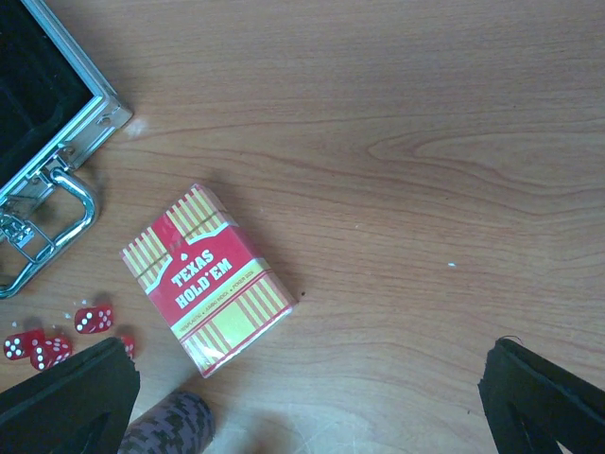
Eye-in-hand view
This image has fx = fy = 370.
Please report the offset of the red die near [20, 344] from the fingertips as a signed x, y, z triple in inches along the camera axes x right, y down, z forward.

-7.1, 1.6, 5.4

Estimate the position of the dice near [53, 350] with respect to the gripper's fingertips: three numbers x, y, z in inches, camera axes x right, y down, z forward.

-6.3, 1.8, 5.5

